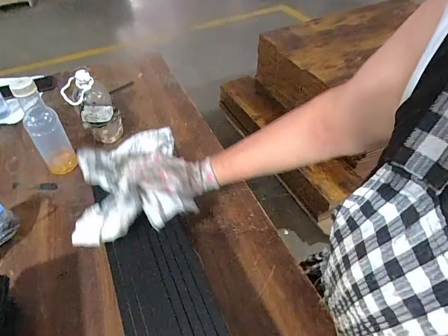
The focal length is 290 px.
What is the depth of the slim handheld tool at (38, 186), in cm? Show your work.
Edges: (11, 186), (58, 186)
Real span across the line of sight ≈ 9.8 cm
Span in pixels = 58 − 11 = 47 px
Depth = focal length × real span ÷ span in pixels = 290 × 9.8 ÷ 47 = 60.5 cm
